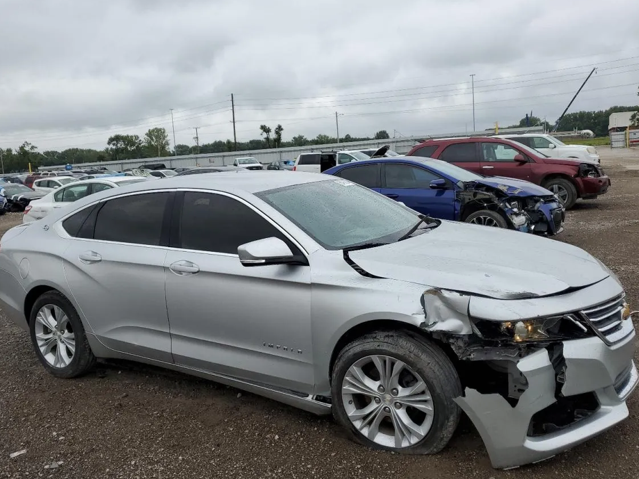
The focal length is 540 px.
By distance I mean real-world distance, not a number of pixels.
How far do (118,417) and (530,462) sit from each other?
259cm

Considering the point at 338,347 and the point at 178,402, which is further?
the point at 178,402

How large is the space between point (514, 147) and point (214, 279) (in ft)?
33.5

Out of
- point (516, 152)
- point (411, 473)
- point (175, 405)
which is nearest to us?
point (411, 473)

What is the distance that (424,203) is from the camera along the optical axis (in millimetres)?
8540

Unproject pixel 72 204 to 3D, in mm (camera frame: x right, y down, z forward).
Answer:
(-2090, -294, 4543)

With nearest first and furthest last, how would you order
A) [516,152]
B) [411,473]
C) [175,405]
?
[411,473] < [175,405] < [516,152]

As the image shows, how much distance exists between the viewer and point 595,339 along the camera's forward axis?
9.04 ft

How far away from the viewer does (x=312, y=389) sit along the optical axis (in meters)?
3.21

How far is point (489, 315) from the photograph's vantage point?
8.80ft

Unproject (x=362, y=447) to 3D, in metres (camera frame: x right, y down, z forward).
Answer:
(0.24, 1.19, 3.12)

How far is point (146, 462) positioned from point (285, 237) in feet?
5.03

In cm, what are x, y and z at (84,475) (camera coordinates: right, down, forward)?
(-132, 133, 303)

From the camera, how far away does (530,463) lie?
282cm

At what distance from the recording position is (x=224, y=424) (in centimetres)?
349

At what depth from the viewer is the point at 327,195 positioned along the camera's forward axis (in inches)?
157

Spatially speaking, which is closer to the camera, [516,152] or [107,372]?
[107,372]

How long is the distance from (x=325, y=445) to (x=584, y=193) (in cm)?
1085

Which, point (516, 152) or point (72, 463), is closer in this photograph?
point (72, 463)

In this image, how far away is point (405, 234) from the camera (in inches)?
148

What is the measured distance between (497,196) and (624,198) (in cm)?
802

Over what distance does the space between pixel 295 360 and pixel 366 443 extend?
2.02 ft

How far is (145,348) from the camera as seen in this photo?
383 centimetres
